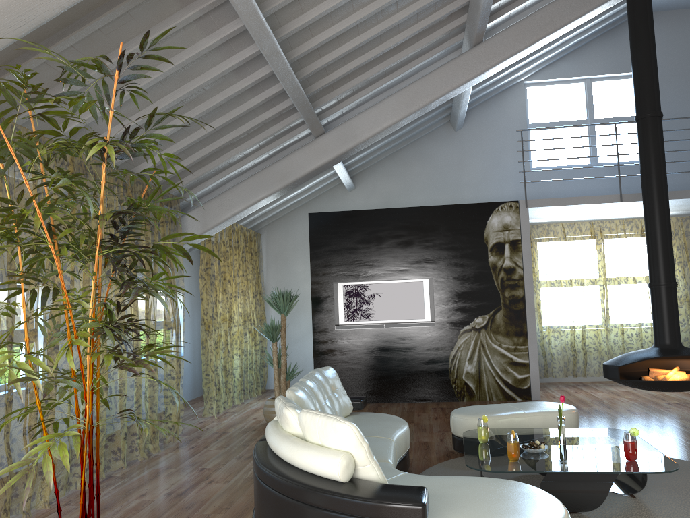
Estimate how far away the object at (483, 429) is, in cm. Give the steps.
Edge pixels: (482, 415), (485, 443)
Real size ≈ 18.9 cm
Size in pixels = sqrt((485 - 482)^2 + (443 - 415)^2) = 28 px
Focal length ≈ 600 px
Distance = focal length * real size / size in pixels = 600 * 18.9 / 28 = 405.0 cm
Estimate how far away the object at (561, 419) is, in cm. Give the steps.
Edge pixels: (562, 395), (562, 444)
Real size ≈ 32.7 cm
Size in pixels = 444 - 395 = 49 px
Distance = focal length * real size / size in pixels = 600 * 32.7 / 49 = 400.4 cm
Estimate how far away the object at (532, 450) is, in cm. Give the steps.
Edge pixels: (520, 447), (548, 448)
Real size ≈ 18.1 cm
Size in pixels = sqrt((548 - 520)^2 + (448 - 447)^2) = 28 px
Distance = focal length * real size / size in pixels = 600 * 18.1 / 28 = 387.9 cm
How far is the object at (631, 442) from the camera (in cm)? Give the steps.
Edge pixels: (632, 428), (630, 461)
Real size ≈ 19.6 cm
Size in pixels = sqrt((632 - 630)^2 + (461 - 428)^2) = 33 px
Distance = focal length * real size / size in pixels = 600 * 19.6 / 33 = 356.4 cm
